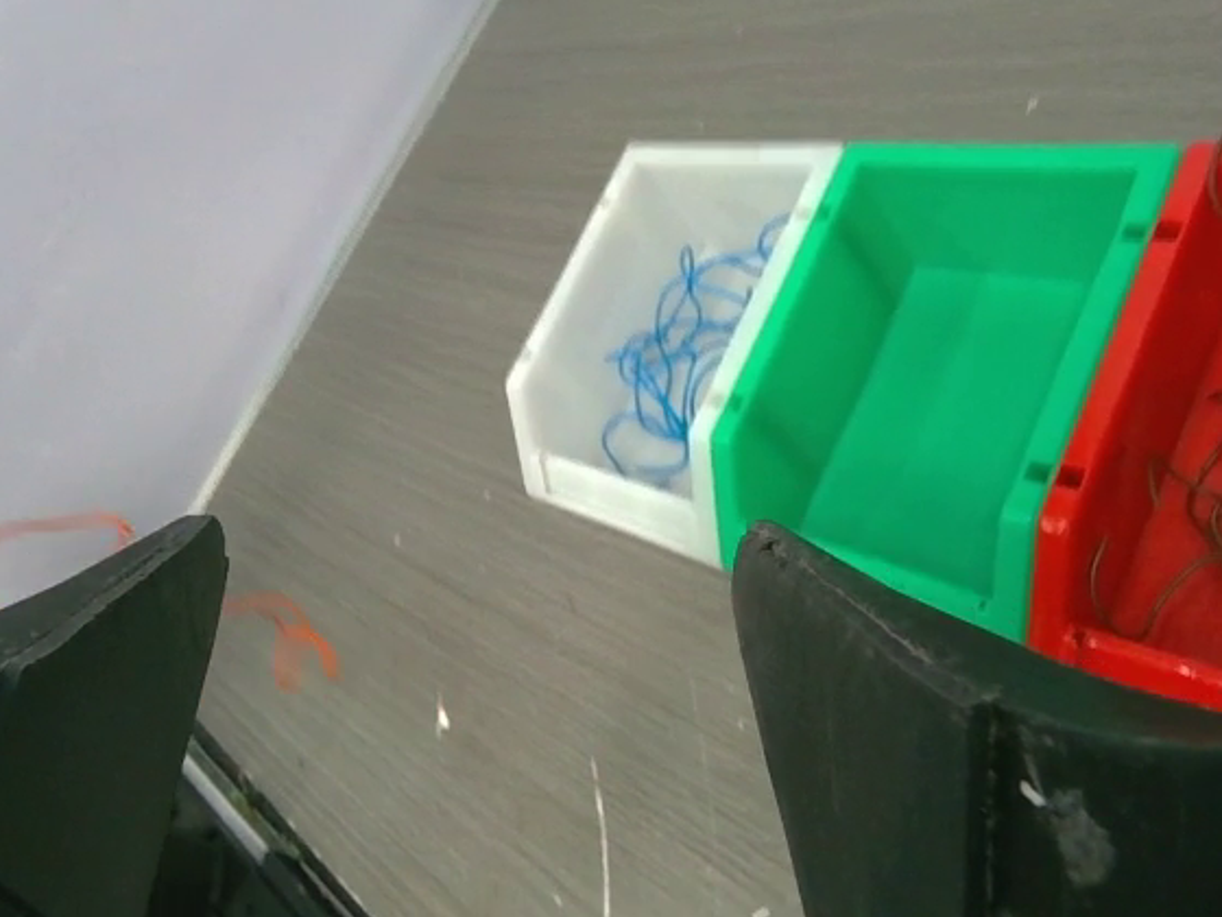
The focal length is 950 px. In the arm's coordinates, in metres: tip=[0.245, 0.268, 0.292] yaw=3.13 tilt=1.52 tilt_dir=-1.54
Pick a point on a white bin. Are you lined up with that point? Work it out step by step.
White bin: pixel (697, 191)
Spot straight below the gripper: (959, 845)
Error right in the picture: about -0.022 m
Error up in the picture: about 0.296 m
Picture right, in the arm's axes = (cos(yaw), sin(yaw)) = (cos(3.13), sin(3.13)) = (-1.000, 0.012)
Picture up, in the arm's axes = (-sin(yaw), cos(yaw)) = (-0.012, -1.000)
Move = error right * picture right + error up * picture up = -0.022 * (-1.000, 0.012) + 0.296 * (-0.012, -1.000) = (0.018, -0.296) m
Goal = tip + move = (0.245, 0.268) + (0.018, -0.296) = (0.263, -0.028) m
Length of the move = sqrt(0.018^2 + (-0.296)^2) = 0.297 m
Lined up (within 0.02 m)? 0.297 >= 0.02, so no
